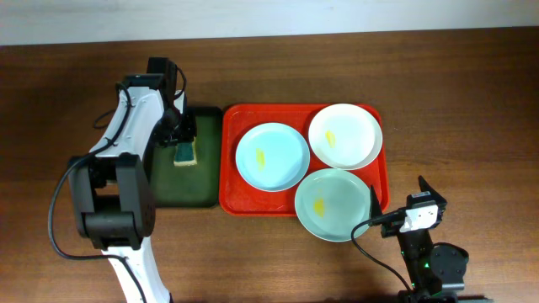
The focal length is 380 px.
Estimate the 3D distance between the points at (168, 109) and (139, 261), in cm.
29.6
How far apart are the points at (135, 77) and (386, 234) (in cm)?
54.3
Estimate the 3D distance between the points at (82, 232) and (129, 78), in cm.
28.0
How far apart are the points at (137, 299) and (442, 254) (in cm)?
49.3
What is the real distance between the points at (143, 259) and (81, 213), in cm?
12.2
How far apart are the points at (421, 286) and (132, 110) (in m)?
0.567
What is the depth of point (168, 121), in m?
0.769
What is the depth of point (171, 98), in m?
0.711
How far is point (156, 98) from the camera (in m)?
0.645
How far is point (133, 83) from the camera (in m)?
0.659
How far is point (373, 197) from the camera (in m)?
0.742
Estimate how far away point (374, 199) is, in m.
0.738
